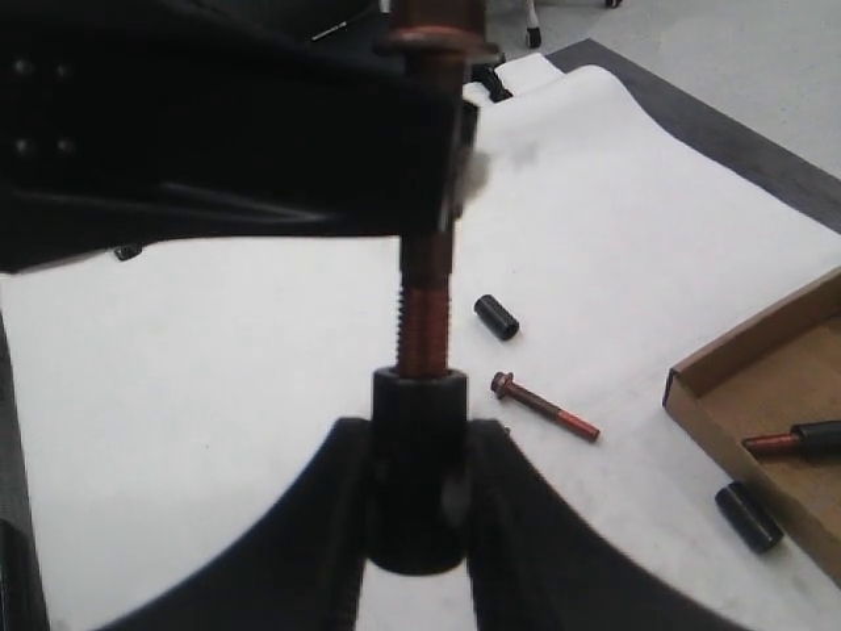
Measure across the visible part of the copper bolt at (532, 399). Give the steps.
Physical size ≈ 7.3 cm
Edges: (493, 380), (599, 433)
Size in the image = sqrt((599 - 493)^2 + (433 - 380)^2) = 119 px
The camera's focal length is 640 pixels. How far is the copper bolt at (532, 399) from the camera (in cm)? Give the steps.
Depth = focal length * physical size / size in the image = 640 * 7.3 / 119 = 39.3 cm
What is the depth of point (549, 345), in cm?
45.9
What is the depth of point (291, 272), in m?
0.544
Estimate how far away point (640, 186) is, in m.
0.564
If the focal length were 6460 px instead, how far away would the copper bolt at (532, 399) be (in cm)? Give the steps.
Depth = focal length * physical size / size in the image = 6460 * 7.3 / 119 = 396.3 cm
